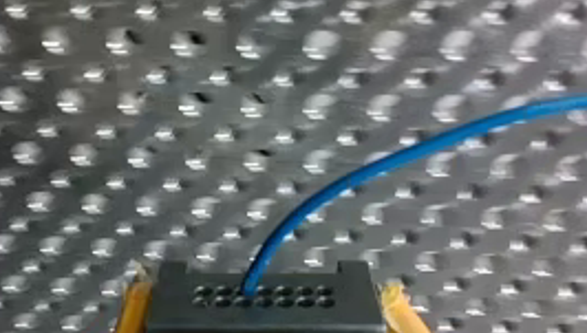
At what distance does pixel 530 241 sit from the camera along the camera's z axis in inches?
9.28

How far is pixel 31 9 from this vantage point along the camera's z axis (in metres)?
0.20

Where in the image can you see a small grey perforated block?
(263, 312)

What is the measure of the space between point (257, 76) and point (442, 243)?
89mm

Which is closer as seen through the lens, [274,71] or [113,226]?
[274,71]

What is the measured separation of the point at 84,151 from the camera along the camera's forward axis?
225 mm

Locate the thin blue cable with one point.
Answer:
(398,157)

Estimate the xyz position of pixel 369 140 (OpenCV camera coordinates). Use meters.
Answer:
(0.025, -0.008, 0.218)

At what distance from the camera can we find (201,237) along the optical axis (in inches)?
9.48

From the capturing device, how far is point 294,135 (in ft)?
0.72

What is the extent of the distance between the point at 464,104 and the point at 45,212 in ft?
0.49

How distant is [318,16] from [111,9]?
6.2cm

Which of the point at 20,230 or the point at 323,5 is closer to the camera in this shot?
the point at 323,5

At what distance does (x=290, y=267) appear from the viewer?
246 mm

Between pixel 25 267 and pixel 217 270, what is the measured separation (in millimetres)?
76

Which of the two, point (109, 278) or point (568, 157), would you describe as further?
point (109, 278)

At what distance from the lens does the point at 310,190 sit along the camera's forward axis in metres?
0.23

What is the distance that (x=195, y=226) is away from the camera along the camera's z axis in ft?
0.78

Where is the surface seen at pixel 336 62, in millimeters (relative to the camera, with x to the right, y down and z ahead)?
(13, -31, 206)
